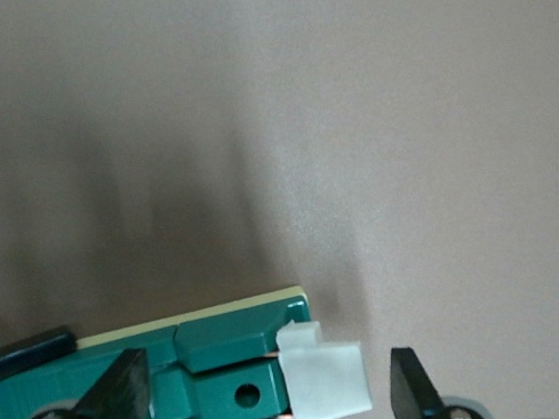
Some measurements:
What distance separates the spot at (309,249) from the camera? In centimeters, please.
20.1cm

I'd like the distance from the camera to the spot at (33,208). In centimeters, please.
19.2cm

Give me the range from the camera to the spot at (95,86). In centimeters, please.
19.2cm

Report the depth value at the spot at (249,202). In centimeters, please.
19.9cm

Say the depth of the spot at (324,9). In centimeters, please.
19.9cm

Report the depth value at the spot at (132,117). In centimeters, please.
19.4cm

How much distance separates the camera from the spot at (149,178)? In centimeters, please.
19.5cm

